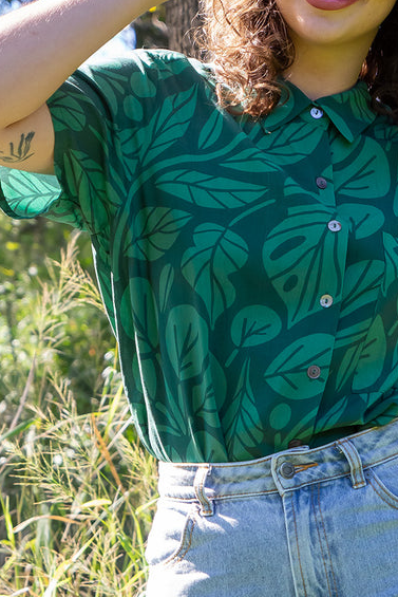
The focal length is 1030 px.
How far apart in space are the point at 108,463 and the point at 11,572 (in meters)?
0.47

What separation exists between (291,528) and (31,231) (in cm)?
707

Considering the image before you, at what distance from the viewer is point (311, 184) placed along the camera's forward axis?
5.32 feet

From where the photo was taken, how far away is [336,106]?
5.70ft

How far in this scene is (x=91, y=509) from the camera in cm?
271

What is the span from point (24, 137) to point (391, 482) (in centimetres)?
73

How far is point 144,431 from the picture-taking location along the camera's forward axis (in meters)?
1.69

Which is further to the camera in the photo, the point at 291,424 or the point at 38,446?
the point at 38,446

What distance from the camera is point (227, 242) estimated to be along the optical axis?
5.03 feet

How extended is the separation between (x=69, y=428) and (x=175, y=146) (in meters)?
1.62

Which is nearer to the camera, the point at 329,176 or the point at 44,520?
the point at 329,176

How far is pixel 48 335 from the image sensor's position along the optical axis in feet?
10.8

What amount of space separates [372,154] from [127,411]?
152 centimetres

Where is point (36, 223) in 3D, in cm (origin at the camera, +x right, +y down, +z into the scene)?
(-132, -61, 845)

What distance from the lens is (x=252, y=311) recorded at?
1.54 metres

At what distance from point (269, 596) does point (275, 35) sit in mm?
927

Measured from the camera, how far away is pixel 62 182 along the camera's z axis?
5.11ft

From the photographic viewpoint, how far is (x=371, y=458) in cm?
152

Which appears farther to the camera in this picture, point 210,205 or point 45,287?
point 45,287

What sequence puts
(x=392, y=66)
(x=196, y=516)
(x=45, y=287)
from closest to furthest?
(x=196, y=516), (x=392, y=66), (x=45, y=287)

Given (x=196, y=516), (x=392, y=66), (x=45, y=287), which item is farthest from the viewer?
(x=45, y=287)

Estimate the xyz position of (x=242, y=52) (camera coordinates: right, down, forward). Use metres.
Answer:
(0.07, -0.41, 1.73)

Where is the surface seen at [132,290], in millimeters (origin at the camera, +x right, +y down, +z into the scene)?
(-101, -12, 1574)
